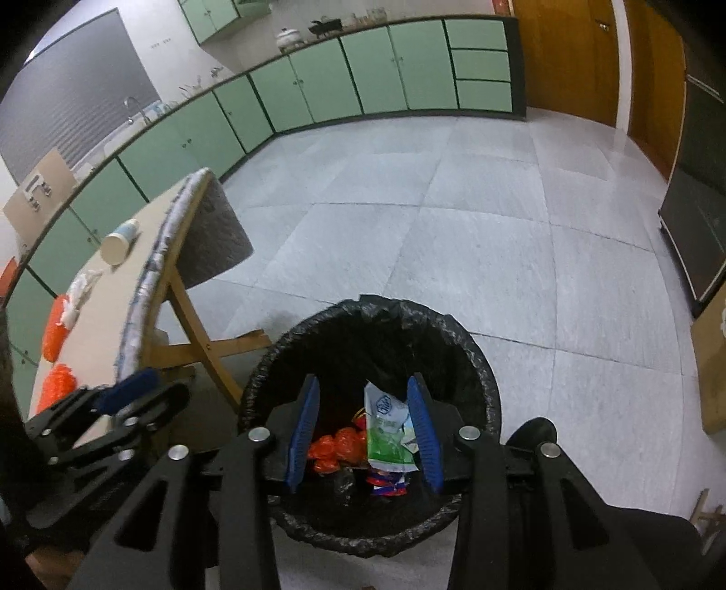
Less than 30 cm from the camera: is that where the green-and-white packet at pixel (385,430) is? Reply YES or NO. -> NO
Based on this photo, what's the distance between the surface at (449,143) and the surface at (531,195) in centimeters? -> 62.1 cm
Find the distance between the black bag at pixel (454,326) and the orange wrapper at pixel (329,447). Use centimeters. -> 26.9 cm
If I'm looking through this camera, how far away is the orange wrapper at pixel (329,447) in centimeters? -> 40.5 cm
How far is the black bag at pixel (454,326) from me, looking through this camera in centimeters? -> 35.1 cm
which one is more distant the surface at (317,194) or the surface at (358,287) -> The surface at (317,194)
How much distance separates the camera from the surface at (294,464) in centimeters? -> 7.1 cm
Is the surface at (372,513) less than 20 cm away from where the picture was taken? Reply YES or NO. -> NO
